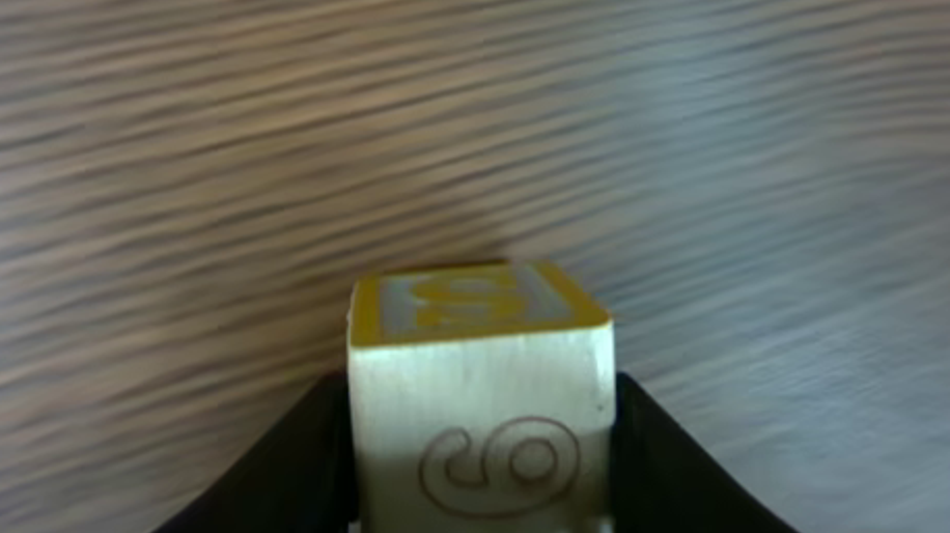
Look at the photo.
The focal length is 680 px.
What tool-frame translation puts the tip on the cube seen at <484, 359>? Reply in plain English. The cube seen at <484, 359> is 1mm to the right, 20mm up and 13mm back.
